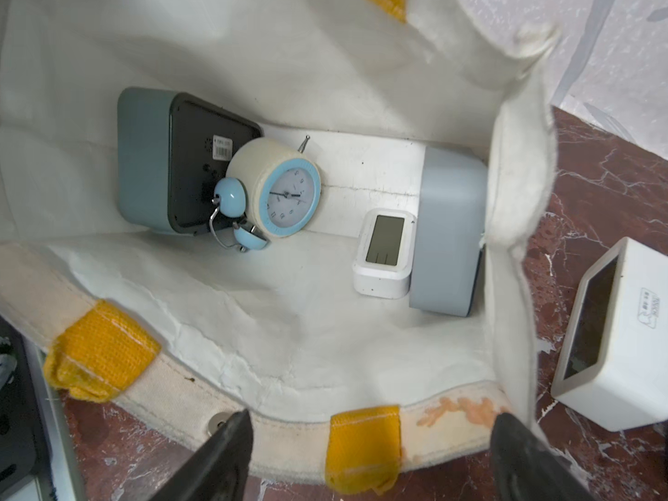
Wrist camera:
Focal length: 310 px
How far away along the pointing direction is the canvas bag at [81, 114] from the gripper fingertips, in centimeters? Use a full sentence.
Along where the gripper points, the separation between its tips and the canvas bag at [81, 114] is 15.7 centimeters.
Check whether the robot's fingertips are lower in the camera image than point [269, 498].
No.
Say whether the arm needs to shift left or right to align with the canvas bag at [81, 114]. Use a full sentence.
Horizontally, the canvas bag at [81, 114] is offset from the gripper to the left.
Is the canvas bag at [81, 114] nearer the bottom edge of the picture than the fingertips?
No.
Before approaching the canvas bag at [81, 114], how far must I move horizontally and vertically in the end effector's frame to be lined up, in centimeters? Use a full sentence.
In the gripper's own frame, pointing the fingers straight at the canvas bag at [81, 114] calls for a shift of 19.3 centimeters left and 7.0 centimeters up.
